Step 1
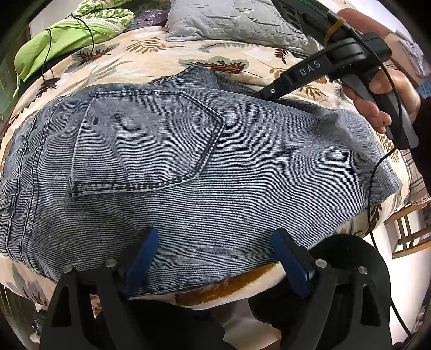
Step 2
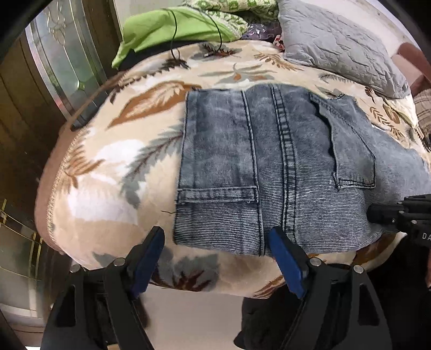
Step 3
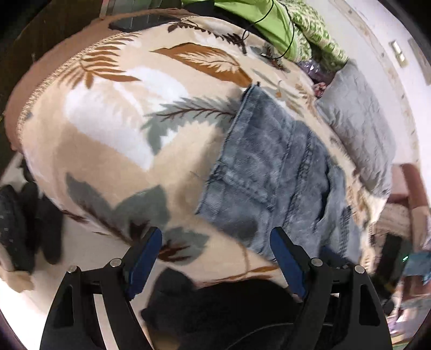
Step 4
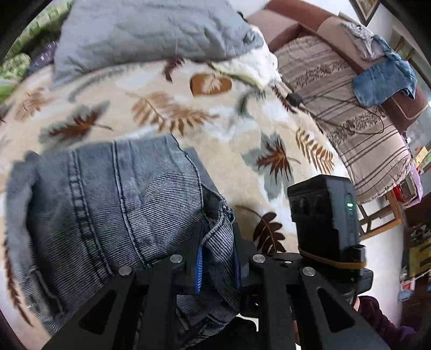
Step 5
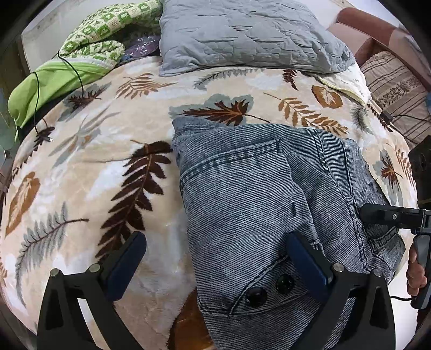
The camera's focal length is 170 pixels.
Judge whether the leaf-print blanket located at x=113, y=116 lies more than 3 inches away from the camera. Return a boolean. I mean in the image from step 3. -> true
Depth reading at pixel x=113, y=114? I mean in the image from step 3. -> approximately 4.8 inches
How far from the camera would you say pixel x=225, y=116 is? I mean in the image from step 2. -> approximately 6.1 inches
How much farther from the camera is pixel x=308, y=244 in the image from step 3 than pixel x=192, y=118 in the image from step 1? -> 1.1 inches
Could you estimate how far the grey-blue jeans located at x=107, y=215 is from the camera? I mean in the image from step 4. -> approximately 4.8 inches
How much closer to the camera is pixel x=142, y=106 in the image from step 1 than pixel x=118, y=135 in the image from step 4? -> 3.1 inches
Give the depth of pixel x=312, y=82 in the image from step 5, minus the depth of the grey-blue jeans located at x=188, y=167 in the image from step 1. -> 9.6 inches
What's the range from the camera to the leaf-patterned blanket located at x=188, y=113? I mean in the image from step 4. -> approximately 11.0 inches
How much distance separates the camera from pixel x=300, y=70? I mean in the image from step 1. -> approximately 4.0 inches
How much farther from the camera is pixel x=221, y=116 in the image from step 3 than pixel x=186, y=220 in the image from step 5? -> 1.2 inches
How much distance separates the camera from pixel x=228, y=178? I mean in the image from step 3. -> approximately 5.4 inches
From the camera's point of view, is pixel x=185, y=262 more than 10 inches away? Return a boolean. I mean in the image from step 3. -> false
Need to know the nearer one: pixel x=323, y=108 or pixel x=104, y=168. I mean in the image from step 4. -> pixel x=104, y=168
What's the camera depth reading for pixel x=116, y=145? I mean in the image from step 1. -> approximately 4.3 inches
